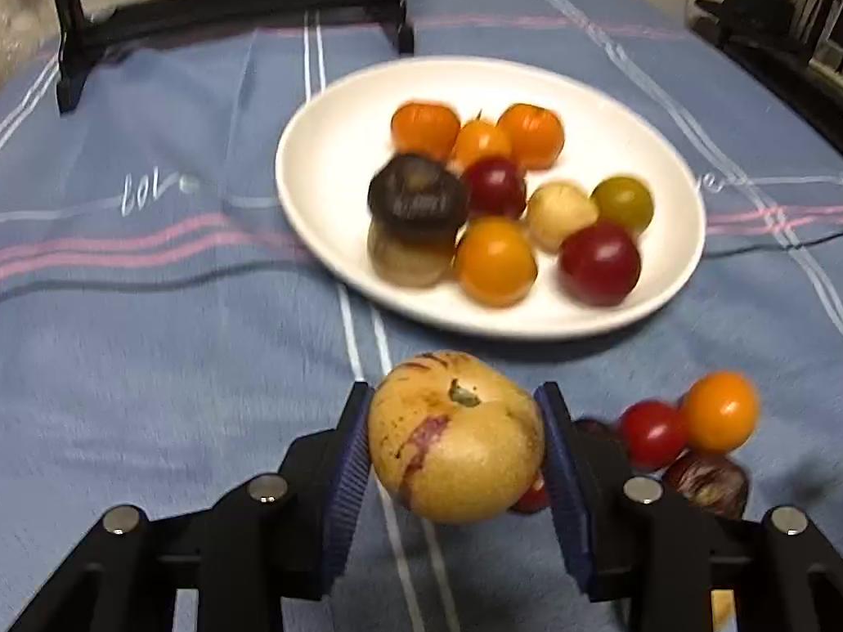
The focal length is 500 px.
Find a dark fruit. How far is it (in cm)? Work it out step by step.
Position in the image: (600, 266)
Edges: (562, 285), (636, 247)
Size in the image = √((636 - 562)² + (285 - 247)²) = 83 px
Actual size ≈ 4.1 cm
Depth = focal length · actual size / size in the image = 500 · 4.1 / 83 = 24.7 cm
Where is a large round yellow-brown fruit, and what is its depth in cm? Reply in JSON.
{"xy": [455, 435], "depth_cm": 9.4}
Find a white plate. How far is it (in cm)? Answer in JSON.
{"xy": [337, 144], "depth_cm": 30.6}
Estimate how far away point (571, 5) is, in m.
0.57
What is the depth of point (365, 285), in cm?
20.8
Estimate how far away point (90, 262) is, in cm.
23.3
